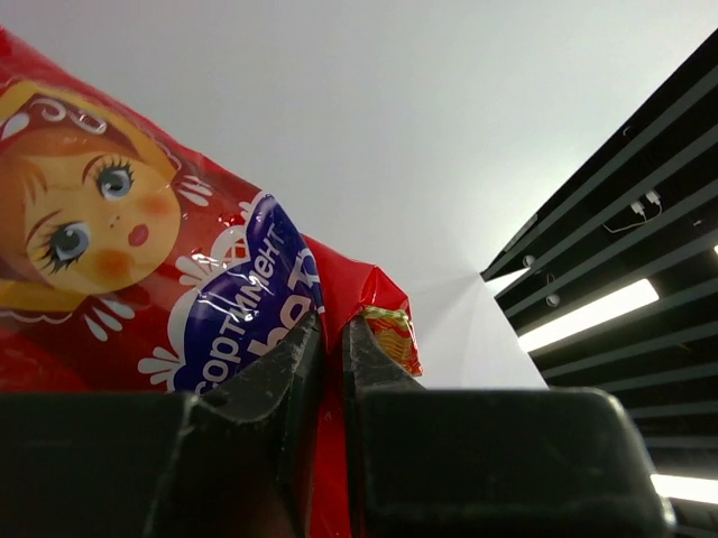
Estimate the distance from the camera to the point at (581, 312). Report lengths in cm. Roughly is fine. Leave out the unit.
246
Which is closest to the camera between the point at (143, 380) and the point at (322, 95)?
point at (143, 380)
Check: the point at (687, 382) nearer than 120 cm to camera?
no
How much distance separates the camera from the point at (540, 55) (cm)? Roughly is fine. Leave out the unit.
49
